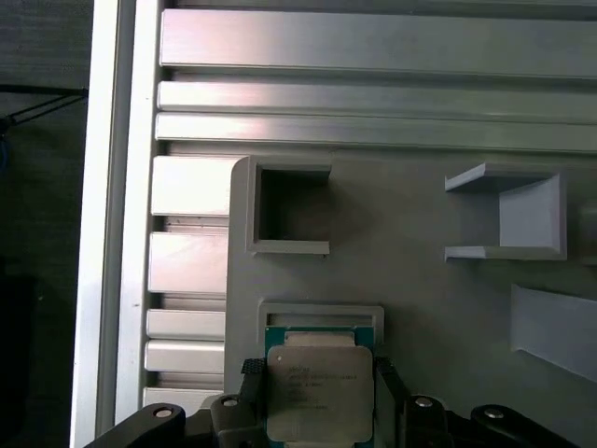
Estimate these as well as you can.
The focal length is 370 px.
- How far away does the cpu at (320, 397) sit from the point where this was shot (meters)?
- Looks like 0.146 m.
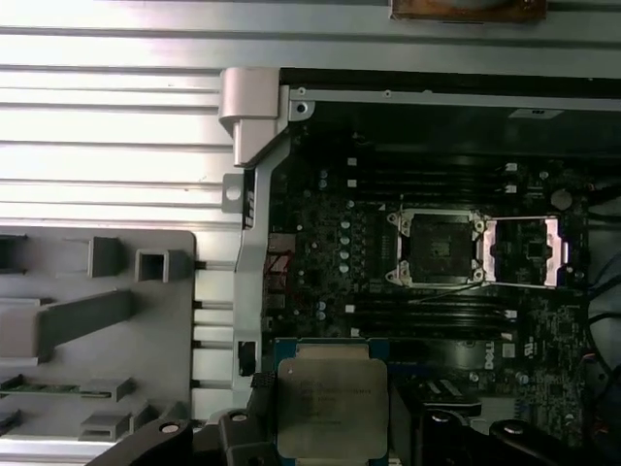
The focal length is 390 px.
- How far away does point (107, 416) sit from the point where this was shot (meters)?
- Looks like 0.373 m.
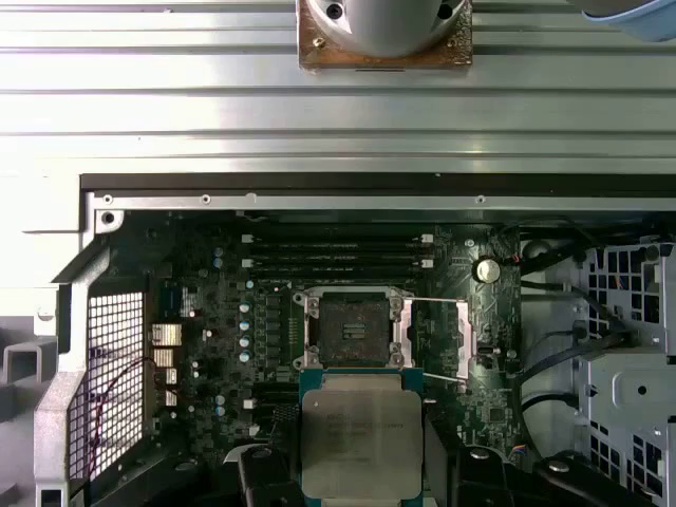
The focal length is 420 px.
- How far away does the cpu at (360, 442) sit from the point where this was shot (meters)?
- Looks like 0.149 m.
